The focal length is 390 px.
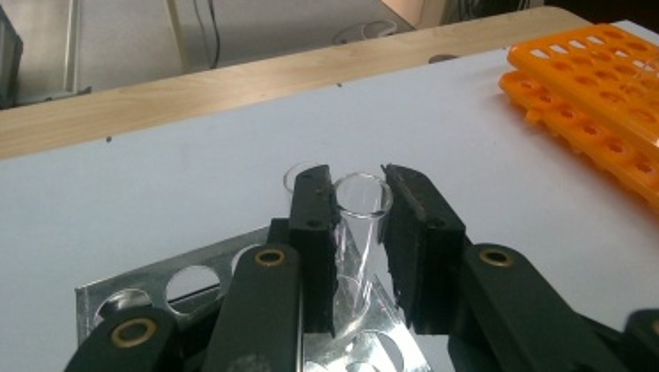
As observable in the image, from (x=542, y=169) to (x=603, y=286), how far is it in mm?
97

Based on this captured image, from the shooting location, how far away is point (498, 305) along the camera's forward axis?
61mm

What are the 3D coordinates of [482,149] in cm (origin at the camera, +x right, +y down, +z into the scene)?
(12.0, -2.9, 30.7)

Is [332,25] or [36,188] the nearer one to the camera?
[36,188]

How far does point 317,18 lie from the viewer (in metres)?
1.973

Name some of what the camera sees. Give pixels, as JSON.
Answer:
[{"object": "clear glass test tube", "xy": [360, 238]}]

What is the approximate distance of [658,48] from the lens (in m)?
0.331

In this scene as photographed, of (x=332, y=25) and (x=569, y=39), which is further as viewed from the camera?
(x=332, y=25)

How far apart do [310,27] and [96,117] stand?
5.666 ft

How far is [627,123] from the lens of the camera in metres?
0.259

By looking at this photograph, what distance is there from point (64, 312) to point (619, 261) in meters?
0.325

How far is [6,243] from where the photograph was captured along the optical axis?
225 mm

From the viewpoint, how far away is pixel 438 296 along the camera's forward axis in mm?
83

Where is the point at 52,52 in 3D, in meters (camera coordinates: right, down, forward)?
(-1.232, -0.595, 1.671)

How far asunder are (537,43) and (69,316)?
0.391 m

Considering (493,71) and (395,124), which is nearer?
(395,124)

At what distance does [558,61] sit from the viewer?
0.312 m

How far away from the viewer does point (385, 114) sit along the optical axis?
33.1cm
